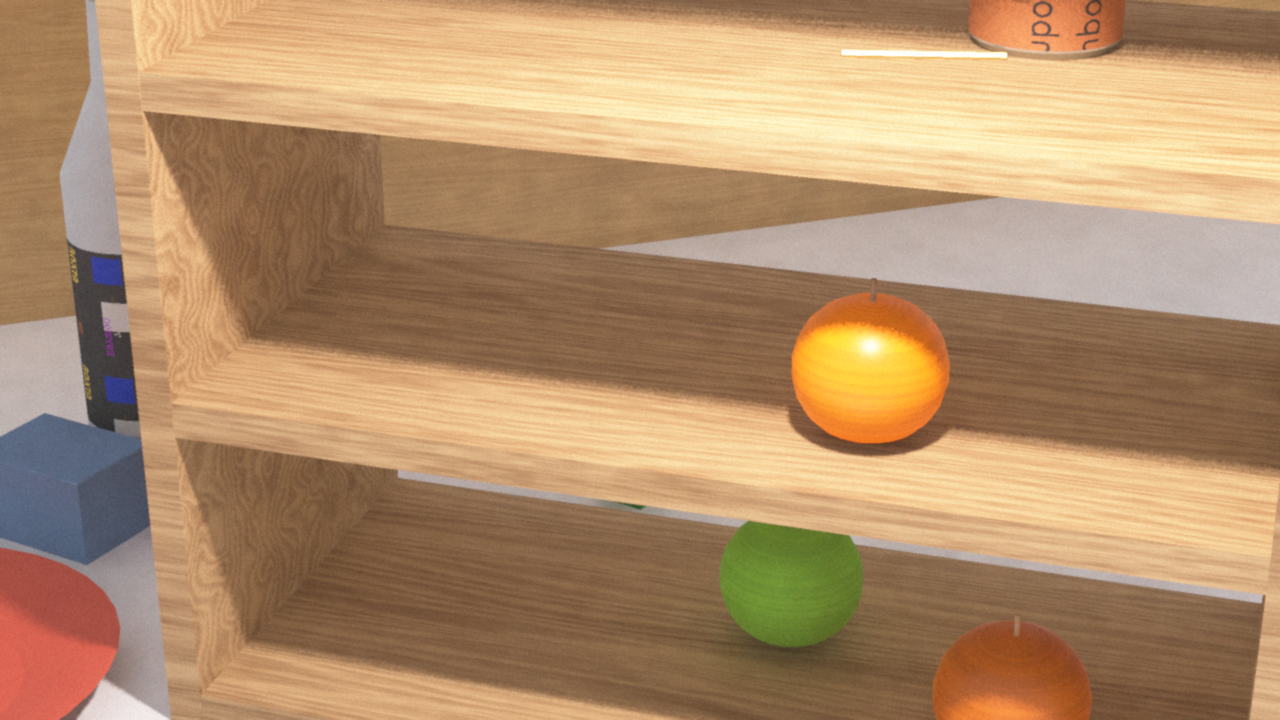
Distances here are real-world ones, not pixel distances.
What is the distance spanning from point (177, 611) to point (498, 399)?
0.613 feet

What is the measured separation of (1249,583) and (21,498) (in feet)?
2.190

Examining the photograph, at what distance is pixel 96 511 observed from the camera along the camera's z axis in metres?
1.197

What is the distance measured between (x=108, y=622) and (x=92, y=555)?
10.6cm

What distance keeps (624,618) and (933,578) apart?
165 mm

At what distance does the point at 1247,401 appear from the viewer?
3.238 ft

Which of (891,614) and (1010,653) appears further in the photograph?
(891,614)

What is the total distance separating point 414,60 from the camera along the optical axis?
3.086 feet

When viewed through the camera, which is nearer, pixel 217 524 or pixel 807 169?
pixel 807 169

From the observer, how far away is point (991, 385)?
1.003 m

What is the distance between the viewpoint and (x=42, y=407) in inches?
54.44

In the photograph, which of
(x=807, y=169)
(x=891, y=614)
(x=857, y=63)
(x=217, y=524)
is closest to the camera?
(x=807, y=169)

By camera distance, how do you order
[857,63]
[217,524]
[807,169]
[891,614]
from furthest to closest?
[891,614] > [217,524] > [857,63] > [807,169]

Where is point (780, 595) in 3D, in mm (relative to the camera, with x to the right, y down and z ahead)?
(67, 112, 1054)

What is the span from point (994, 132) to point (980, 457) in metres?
0.155

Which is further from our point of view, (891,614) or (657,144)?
(891,614)

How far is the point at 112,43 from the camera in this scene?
924mm

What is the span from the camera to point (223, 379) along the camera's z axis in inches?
39.84

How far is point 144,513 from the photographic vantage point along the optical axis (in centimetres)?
123.2

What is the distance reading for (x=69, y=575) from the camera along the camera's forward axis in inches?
45.09

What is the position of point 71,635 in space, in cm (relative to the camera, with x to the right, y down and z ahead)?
(-28.4, 13.7, 110.7)

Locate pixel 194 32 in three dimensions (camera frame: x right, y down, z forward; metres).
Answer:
(-0.194, -0.143, 0.968)

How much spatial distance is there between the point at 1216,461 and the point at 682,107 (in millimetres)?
272
